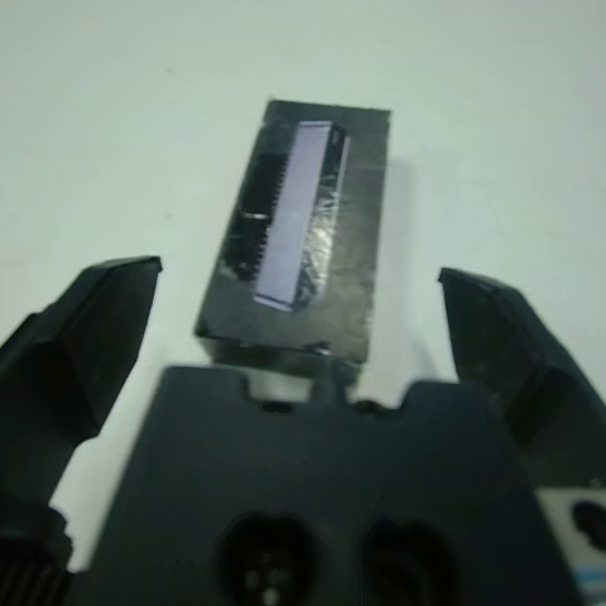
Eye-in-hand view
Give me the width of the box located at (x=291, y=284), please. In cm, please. Measured across, the box located at (x=291, y=284) comes to 5.0 centimetres.
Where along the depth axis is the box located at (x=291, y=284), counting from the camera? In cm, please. The range from the camera to the box located at (x=291, y=284) is 11.3 centimetres.
